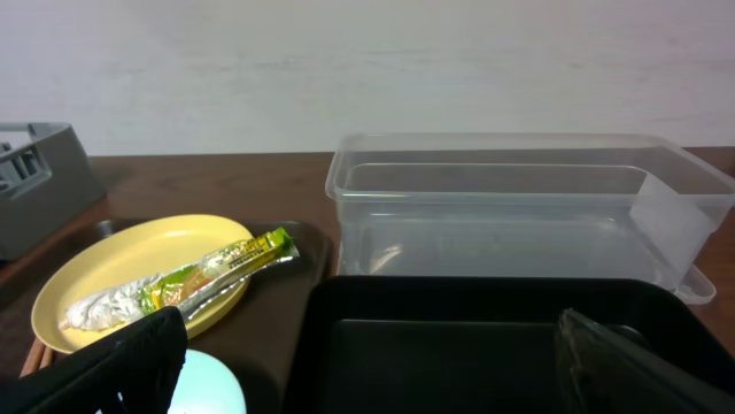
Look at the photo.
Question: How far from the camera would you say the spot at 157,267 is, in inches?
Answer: 14.7 inches

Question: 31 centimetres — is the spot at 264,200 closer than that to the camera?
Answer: No

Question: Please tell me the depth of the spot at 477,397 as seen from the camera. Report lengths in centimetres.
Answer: 24.9 centimetres

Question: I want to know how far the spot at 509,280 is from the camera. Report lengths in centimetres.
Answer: 29.4 centimetres

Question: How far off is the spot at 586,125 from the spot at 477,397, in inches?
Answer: 19.7 inches

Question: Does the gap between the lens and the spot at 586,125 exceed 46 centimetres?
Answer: Yes

